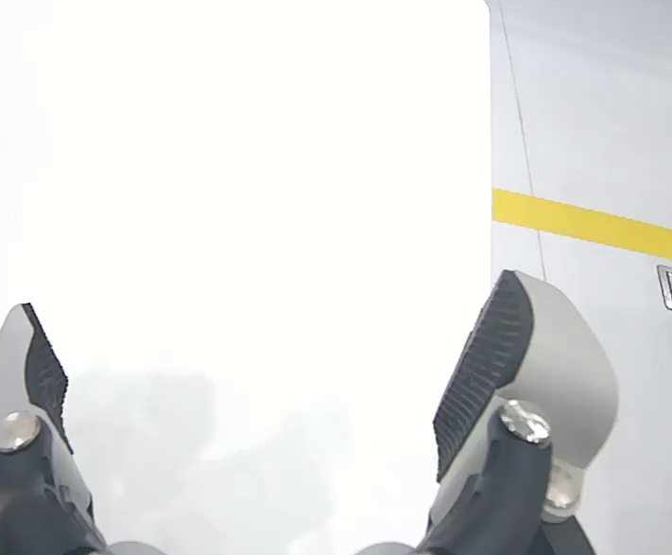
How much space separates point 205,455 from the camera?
21.8cm

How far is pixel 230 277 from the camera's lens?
0.838ft

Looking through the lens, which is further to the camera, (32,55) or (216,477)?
(32,55)

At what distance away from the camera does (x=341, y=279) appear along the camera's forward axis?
27.0 cm

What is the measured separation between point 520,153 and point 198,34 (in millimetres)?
1099

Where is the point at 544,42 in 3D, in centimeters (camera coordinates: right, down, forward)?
(66.8, -73.5, 149.0)

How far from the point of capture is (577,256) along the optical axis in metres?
1.16

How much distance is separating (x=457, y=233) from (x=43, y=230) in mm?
250

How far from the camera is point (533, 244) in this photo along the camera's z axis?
113.2 cm

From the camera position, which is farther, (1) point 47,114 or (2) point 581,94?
(2) point 581,94

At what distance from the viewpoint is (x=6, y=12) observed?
11.34 inches

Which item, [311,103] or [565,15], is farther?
[565,15]

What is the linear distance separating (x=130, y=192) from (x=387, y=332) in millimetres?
172

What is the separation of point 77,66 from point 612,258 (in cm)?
124.0

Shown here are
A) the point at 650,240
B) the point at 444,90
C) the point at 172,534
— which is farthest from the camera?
the point at 650,240

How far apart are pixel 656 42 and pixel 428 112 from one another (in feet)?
6.03

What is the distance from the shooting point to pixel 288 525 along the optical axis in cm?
21.5

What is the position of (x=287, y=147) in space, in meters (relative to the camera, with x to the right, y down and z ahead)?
(-0.033, -0.081, 0.300)

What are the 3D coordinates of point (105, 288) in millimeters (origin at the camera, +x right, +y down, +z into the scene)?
(-126, 11, 236)

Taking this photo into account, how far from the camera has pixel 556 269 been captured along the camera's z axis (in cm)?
112.4

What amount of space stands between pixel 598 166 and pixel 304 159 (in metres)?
1.26

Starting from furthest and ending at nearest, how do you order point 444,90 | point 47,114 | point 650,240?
1. point 650,240
2. point 444,90
3. point 47,114

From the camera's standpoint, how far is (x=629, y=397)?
1.03m
